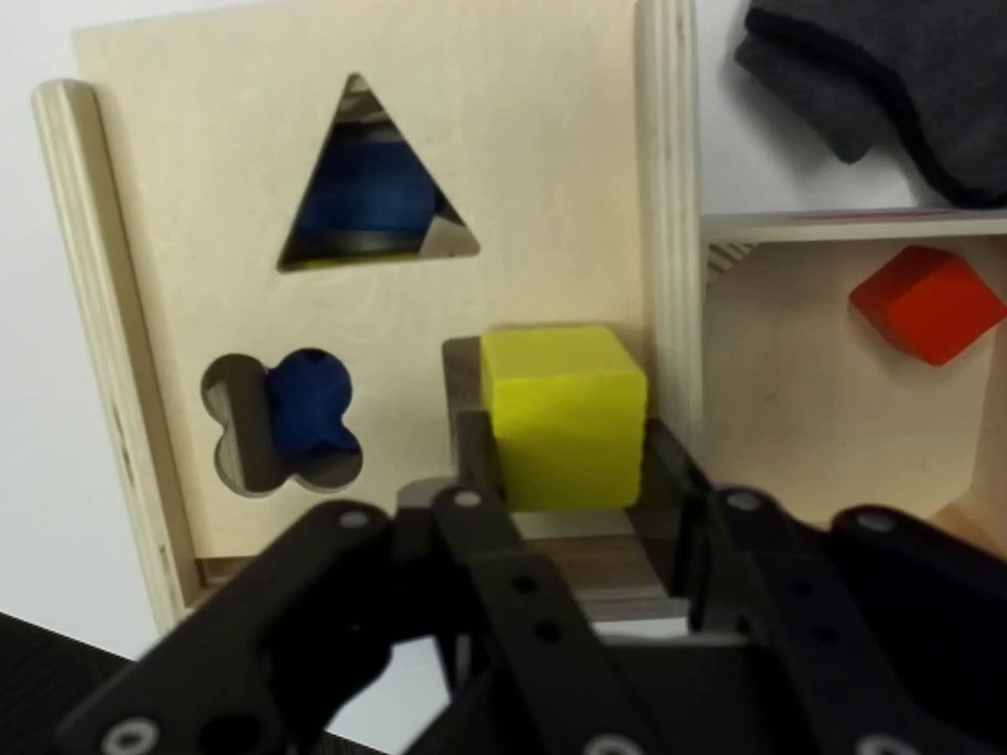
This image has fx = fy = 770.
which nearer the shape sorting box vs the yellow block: the yellow block
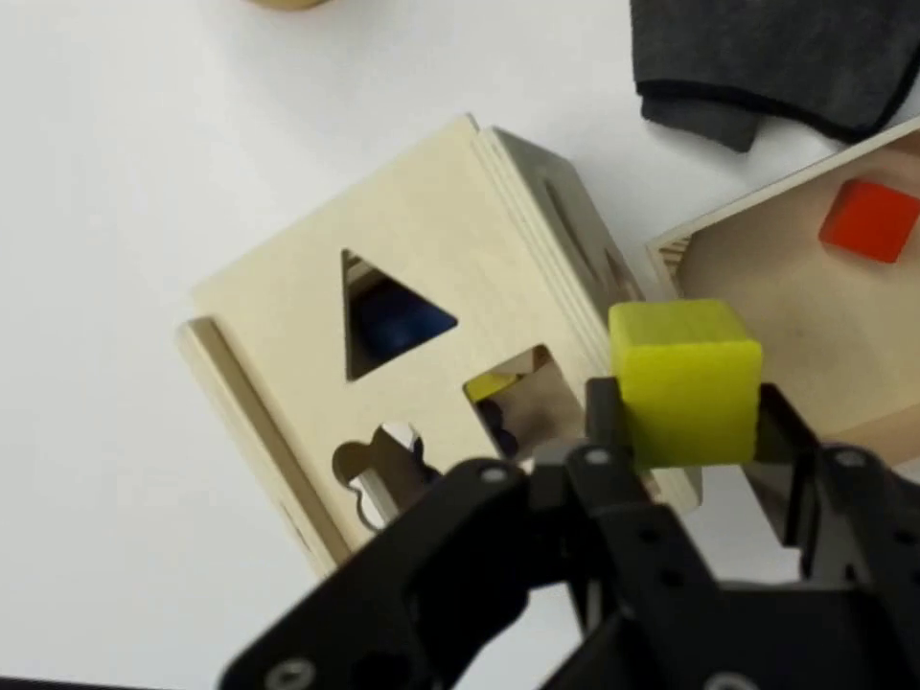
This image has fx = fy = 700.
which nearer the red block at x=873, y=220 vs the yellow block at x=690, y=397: the yellow block
